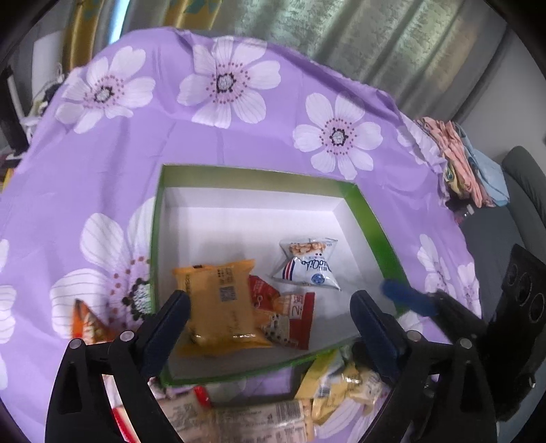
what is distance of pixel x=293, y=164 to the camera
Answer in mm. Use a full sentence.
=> Looking through the camera, pixel x=293, y=164 is about 403 mm away.
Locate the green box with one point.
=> x=372, y=218
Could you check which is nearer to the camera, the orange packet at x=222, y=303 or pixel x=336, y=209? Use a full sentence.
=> Comparing the orange packet at x=222, y=303 with pixel x=336, y=209, the nearer to the camera is the orange packet at x=222, y=303.
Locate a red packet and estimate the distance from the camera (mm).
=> x=293, y=320, 202 mm
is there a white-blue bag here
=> yep
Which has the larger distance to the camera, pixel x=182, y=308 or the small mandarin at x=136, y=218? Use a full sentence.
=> This image doesn't seem to have a small mandarin in it.
